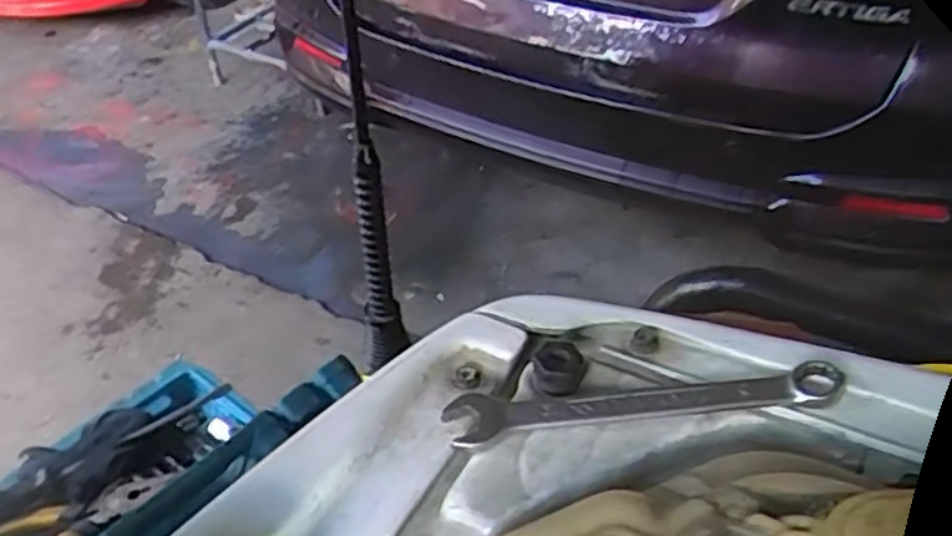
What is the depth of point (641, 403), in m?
0.368
